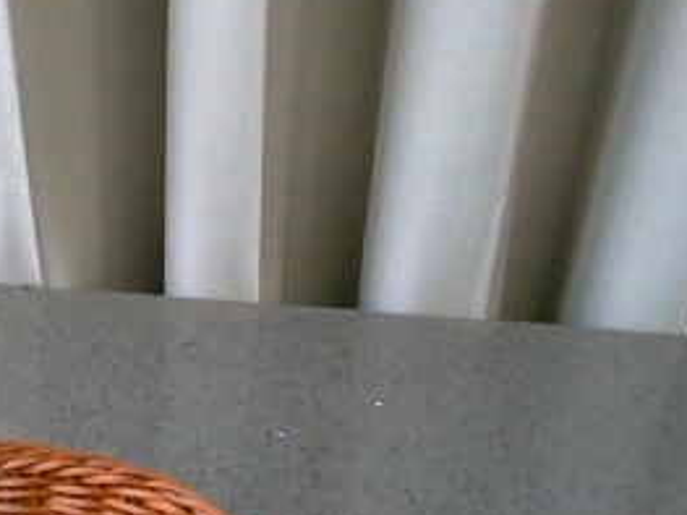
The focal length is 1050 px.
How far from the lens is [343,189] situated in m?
0.689

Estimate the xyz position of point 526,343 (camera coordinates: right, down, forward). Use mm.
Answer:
(112, 55, 679)

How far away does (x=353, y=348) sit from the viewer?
2.129 feet

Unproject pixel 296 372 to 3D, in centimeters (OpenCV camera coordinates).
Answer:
(-2.8, 6.8, 61.5)

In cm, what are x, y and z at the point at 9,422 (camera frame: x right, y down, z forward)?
(-17.8, 8.7, 53.5)

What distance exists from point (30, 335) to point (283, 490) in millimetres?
208

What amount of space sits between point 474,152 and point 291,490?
24.6 cm

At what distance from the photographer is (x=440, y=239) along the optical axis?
679 mm

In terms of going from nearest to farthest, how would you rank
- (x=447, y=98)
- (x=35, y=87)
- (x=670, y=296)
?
1. (x=35, y=87)
2. (x=447, y=98)
3. (x=670, y=296)

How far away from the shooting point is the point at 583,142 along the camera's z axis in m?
0.700

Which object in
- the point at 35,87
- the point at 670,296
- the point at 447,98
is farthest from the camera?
the point at 670,296

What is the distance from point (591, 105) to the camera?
69.0cm

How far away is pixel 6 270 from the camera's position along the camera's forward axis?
0.673m

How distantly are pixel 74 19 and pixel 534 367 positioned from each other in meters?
0.338

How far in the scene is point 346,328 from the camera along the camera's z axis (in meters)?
0.673

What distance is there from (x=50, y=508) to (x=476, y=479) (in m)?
0.236

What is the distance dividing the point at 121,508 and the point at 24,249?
31.9cm

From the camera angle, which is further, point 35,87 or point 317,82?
point 317,82

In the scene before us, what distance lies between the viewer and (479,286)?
0.694 metres

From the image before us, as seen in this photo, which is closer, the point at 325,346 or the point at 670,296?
the point at 325,346

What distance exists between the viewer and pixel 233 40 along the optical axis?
23.37 inches

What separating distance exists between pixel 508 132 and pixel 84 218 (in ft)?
0.858
